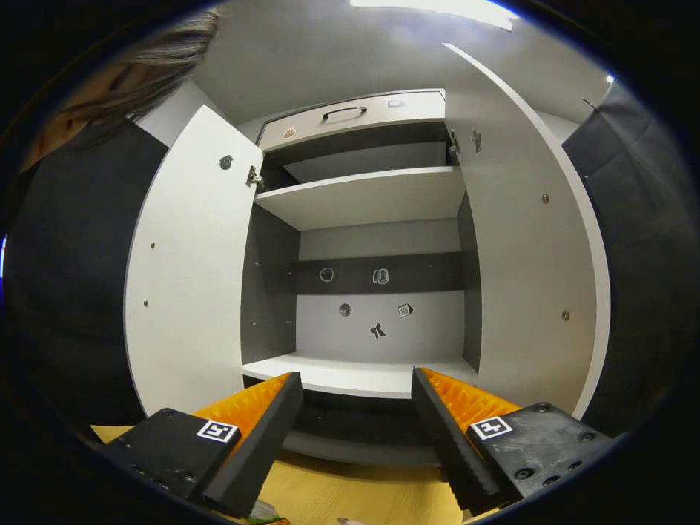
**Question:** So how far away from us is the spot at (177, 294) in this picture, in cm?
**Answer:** About 30.7 cm.

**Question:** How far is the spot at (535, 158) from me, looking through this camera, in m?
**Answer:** About 0.127 m.

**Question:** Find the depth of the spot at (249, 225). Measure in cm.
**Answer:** About 52.0 cm.

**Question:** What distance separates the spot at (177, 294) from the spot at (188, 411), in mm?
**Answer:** About 244 mm.

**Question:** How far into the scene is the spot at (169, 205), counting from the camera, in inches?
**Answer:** About 11.4 in.

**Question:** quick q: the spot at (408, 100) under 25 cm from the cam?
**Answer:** No.

